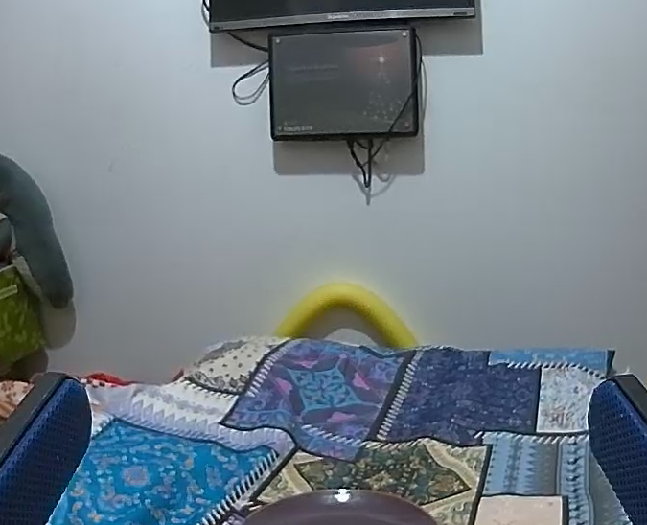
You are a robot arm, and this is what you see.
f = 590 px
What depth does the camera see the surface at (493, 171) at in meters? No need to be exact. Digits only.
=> 1.5
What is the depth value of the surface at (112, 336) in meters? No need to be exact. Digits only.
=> 1.8
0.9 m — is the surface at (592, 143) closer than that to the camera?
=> no
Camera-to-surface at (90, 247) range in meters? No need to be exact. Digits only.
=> 1.8
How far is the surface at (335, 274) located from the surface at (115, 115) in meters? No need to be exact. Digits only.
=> 0.8
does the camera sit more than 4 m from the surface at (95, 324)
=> no
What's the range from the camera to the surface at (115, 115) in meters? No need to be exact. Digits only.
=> 1.7
